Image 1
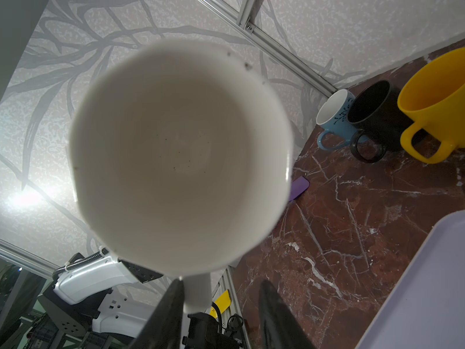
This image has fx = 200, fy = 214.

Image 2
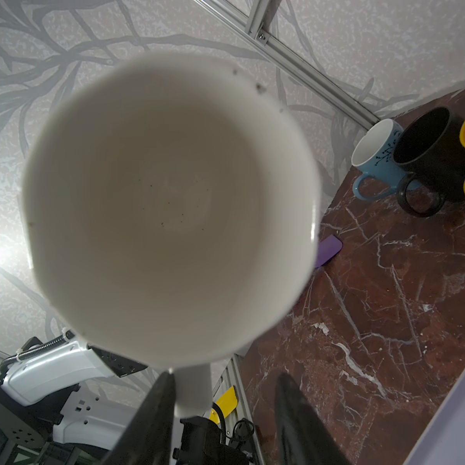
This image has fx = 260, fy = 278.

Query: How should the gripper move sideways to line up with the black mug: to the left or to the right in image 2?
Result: right
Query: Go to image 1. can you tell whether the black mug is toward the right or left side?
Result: right
